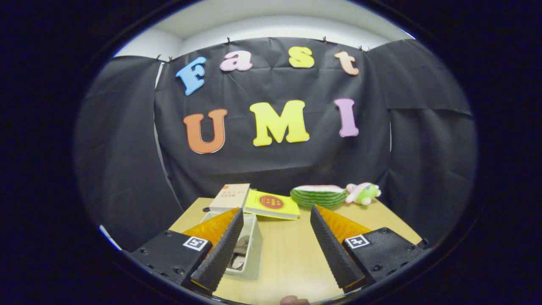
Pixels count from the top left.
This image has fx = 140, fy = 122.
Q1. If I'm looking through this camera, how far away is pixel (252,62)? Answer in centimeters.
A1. 72.7 centimeters

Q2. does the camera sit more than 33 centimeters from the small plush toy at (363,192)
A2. yes

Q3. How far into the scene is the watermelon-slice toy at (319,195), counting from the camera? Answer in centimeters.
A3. 58.3 centimeters

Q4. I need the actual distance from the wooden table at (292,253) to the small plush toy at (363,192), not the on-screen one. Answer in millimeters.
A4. 463 millimeters

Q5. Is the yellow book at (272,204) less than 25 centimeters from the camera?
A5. no

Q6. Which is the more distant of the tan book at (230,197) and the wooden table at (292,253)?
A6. the tan book

